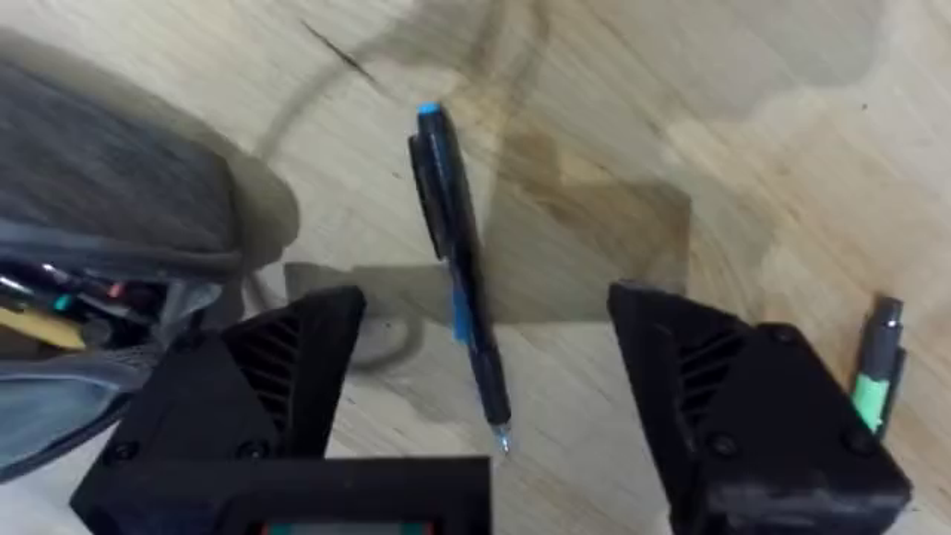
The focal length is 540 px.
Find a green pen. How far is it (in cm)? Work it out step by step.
Position in the image: (883, 354)
Endpoints: (859, 363), (901, 371)
Span in the image = √((901 − 859)² + (371 − 363)²) = 43 px
Physical span ≈ 1.7 cm
Depth = focal length × physical span / span in the image = 540 × 1.7 / 43 = 21.3 cm
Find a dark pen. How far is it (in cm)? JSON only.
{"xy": [440, 180], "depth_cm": 19.2}
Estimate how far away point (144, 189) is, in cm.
16.2
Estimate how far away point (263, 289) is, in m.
0.216
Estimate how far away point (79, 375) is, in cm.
18.4
